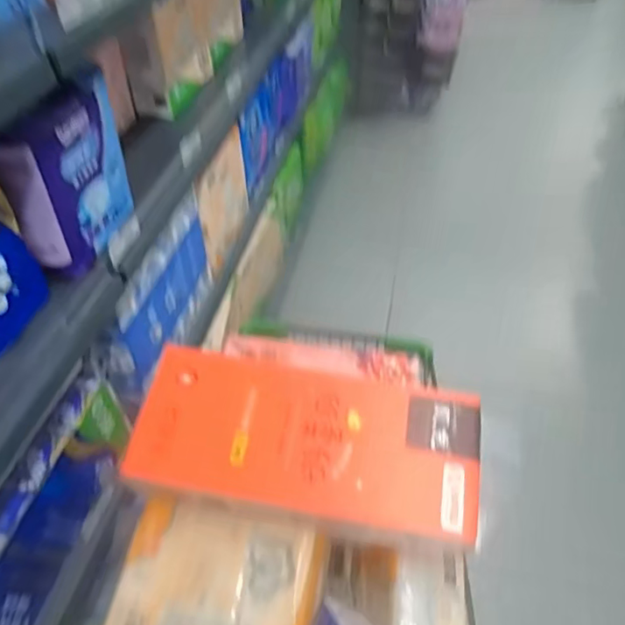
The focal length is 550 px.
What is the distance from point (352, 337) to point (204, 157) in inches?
21.42

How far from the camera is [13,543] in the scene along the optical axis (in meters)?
0.764

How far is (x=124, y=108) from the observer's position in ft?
3.989

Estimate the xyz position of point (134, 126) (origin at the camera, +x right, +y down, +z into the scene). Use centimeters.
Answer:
(-40.3, -42.1, 124.1)

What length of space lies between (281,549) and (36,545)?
17.83 inches

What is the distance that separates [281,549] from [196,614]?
0.105m

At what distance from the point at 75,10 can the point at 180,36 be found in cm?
59.2

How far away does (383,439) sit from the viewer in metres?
0.589

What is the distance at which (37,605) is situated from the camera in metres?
0.832

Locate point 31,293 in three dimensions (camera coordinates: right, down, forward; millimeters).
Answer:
(-409, -27, 796)

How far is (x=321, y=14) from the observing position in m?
2.304

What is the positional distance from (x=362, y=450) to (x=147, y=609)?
0.273 m

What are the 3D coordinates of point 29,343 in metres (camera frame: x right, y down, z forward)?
(-0.390, 0.043, 0.755)

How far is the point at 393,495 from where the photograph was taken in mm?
561

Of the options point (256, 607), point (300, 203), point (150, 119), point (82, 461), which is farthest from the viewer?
point (300, 203)

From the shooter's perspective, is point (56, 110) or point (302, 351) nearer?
point (56, 110)

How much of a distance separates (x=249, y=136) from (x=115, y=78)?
1.424 feet

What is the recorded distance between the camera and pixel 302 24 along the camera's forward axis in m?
1.911

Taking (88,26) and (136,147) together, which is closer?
(88,26)

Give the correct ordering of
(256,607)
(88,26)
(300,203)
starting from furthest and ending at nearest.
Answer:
1. (300,203)
2. (88,26)
3. (256,607)

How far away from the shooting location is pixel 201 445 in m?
0.588

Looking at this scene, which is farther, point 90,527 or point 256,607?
point 90,527

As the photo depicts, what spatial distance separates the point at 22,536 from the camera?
30.74 inches
